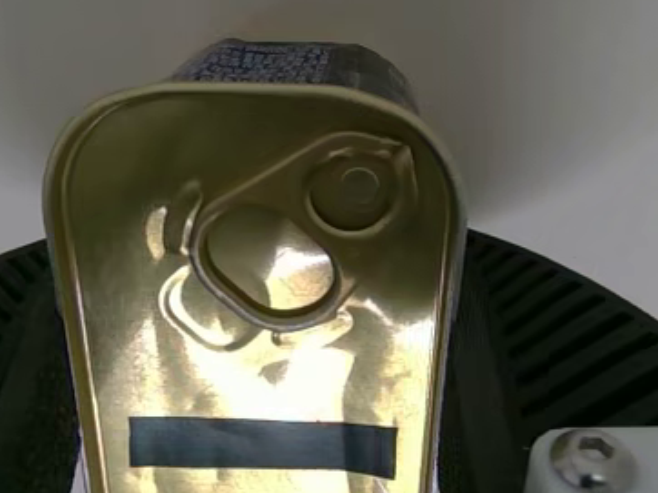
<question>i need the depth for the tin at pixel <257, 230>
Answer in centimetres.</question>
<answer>9.9 centimetres</answer>
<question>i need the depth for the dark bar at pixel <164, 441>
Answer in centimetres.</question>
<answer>11.5 centimetres</answer>
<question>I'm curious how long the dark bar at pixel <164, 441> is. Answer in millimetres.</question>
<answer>43 millimetres</answer>
